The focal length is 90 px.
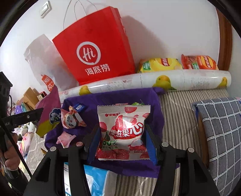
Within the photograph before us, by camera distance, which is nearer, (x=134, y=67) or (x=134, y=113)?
(x=134, y=113)

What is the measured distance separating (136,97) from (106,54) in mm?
152

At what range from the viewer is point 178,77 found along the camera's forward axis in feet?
0.689

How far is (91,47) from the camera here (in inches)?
8.83

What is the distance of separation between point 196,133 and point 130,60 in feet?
0.934

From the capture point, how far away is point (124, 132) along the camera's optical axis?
10.5 centimetres

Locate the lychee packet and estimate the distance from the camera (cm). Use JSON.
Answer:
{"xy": [123, 132], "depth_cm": 10.5}

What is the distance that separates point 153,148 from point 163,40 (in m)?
0.371

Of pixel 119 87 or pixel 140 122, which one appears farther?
pixel 119 87

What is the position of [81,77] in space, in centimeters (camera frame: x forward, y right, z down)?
(32.7, -15.8, -9.6)

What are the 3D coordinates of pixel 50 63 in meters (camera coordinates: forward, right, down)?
(0.260, -0.282, -0.155)

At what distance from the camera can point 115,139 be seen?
0.104 m

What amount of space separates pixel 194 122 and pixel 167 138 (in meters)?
0.086

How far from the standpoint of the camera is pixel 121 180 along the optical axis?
141mm

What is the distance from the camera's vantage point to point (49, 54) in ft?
0.798

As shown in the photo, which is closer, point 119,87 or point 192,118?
point 192,118

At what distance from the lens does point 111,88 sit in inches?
10.58

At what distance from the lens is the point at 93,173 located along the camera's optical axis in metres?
0.112
